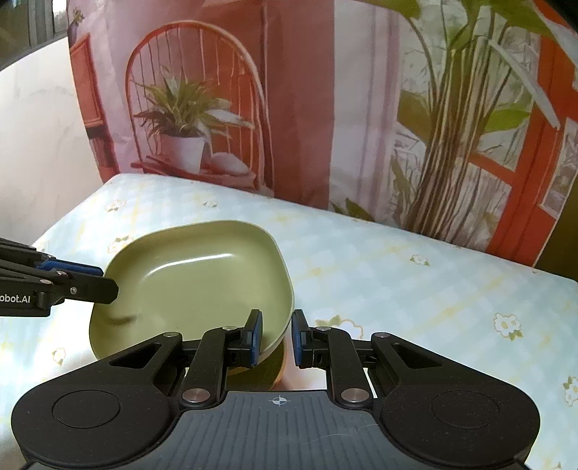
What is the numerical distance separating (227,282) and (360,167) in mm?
310

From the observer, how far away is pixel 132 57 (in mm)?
434

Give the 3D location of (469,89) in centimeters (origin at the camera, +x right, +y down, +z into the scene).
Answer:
(24.5, -20.8, 23.1)

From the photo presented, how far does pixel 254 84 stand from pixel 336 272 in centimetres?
32.7

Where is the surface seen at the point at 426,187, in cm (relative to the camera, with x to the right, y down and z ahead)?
(22.6, -9.9, 35.6)

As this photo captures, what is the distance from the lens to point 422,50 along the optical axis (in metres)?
0.23

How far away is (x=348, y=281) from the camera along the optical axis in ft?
0.95

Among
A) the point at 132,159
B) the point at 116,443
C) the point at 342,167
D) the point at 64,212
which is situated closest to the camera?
the point at 116,443

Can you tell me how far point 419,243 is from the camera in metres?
0.34

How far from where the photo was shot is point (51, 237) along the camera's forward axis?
1.252 feet

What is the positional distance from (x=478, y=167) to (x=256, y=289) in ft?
1.14

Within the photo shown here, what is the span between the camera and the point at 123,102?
544mm

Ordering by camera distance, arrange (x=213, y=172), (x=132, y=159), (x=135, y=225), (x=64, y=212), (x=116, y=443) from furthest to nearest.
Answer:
(x=64, y=212) > (x=132, y=159) > (x=213, y=172) > (x=135, y=225) > (x=116, y=443)

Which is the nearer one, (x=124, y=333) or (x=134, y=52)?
(x=124, y=333)

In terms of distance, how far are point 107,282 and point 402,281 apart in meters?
0.29

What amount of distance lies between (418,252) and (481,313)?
0.12 metres

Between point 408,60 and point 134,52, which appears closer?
point 408,60

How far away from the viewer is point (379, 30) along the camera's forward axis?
0.802 ft

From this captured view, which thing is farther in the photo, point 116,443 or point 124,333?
point 124,333

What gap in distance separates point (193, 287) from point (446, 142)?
36.1cm

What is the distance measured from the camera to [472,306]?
0.24 m

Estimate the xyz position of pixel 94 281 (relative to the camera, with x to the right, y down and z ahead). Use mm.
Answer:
(-127, 20, 156)

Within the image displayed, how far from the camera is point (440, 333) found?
226mm
